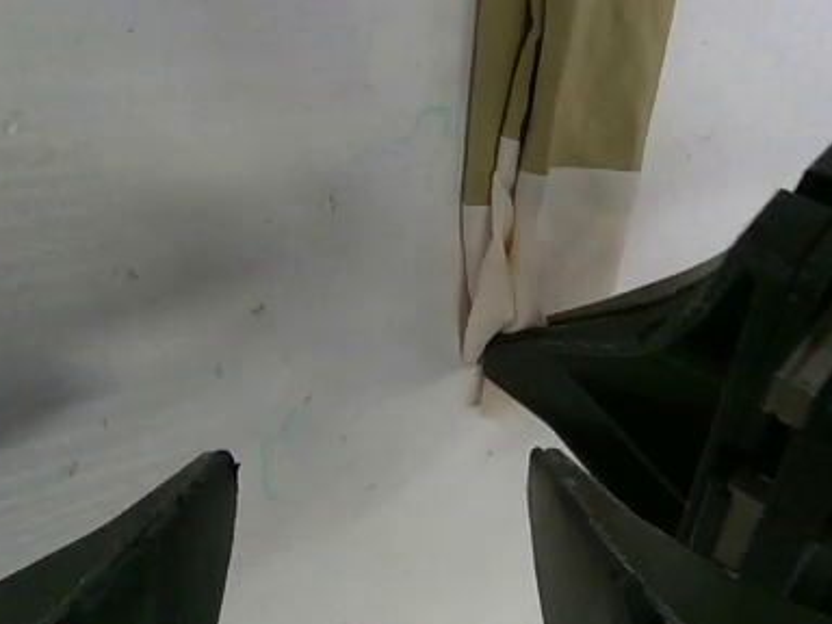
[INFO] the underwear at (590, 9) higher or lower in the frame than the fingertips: higher
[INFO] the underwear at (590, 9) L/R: right
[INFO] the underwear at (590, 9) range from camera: 221 millimetres
